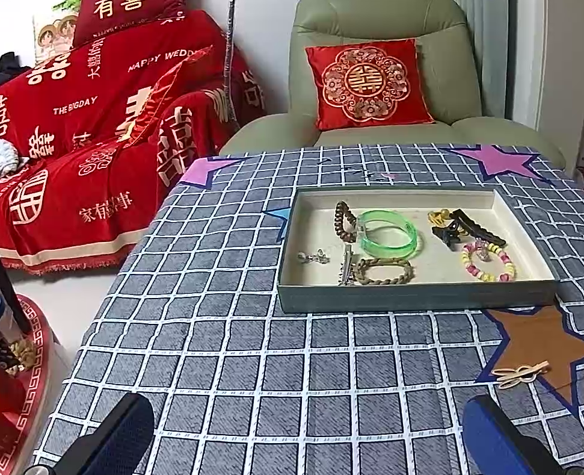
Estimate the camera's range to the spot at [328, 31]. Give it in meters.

1.36 meters

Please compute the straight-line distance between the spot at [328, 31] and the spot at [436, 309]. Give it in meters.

1.38 meters

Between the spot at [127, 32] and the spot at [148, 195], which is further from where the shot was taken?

The spot at [127, 32]

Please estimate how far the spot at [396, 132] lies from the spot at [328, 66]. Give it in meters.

0.38 meters

